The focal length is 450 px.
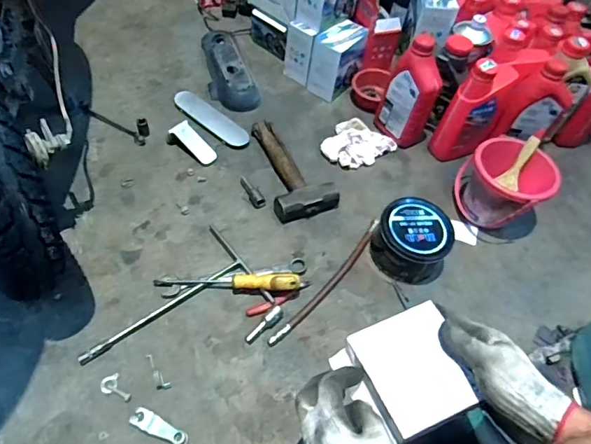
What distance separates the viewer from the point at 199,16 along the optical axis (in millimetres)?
1311

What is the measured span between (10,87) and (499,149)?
0.892 metres

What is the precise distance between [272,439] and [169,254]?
36.7 centimetres

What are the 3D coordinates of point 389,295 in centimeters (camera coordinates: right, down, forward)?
(16.9, 13.2, 81.6)

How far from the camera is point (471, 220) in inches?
37.02

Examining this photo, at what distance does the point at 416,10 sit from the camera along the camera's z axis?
1.059 metres

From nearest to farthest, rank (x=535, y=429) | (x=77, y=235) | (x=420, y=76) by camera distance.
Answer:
1. (x=535, y=429)
2. (x=77, y=235)
3. (x=420, y=76)

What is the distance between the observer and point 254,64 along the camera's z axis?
4.008 ft

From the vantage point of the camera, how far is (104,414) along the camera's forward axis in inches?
25.26

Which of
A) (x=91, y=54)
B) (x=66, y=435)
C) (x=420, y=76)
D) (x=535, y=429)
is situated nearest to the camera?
(x=535, y=429)

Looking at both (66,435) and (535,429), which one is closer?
(535,429)

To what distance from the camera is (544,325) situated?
820 mm

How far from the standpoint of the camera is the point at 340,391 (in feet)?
1.395

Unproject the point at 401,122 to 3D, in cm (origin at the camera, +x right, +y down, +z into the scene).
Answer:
(23.5, -22.2, 101.2)

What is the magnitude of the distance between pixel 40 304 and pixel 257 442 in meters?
0.420

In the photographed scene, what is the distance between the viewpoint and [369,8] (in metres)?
1.081

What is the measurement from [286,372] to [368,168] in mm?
493

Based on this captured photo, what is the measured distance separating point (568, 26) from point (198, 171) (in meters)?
0.943

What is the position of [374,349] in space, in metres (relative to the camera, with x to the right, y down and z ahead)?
(0.081, 0.131, 0.466)

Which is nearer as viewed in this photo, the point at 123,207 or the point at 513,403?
the point at 513,403

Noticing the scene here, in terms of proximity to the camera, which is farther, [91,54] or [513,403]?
[91,54]

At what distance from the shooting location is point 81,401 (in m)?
0.650

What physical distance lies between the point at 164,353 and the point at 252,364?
14.1cm
